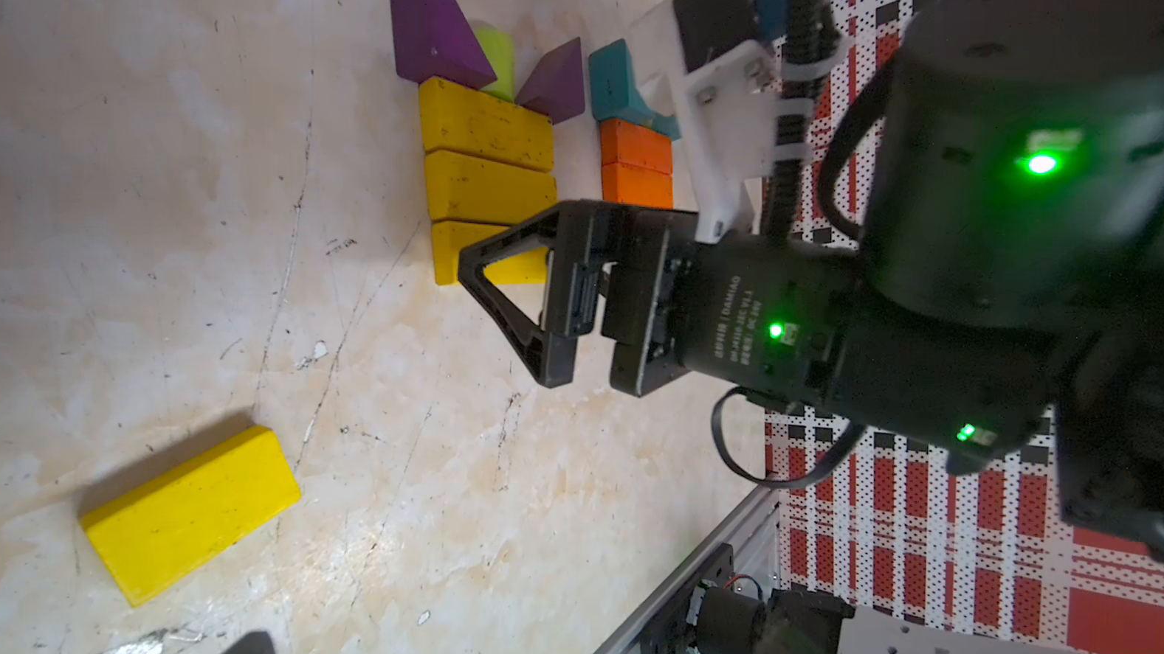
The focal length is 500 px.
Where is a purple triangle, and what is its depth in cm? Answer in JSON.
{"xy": [432, 37], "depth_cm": 22.2}
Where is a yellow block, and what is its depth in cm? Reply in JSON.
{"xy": [157, 531], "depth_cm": 16.3}
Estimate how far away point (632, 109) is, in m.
0.349
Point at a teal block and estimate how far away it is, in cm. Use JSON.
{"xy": [615, 95], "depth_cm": 34.3}
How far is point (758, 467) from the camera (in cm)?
65.8
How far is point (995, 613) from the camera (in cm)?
58.5
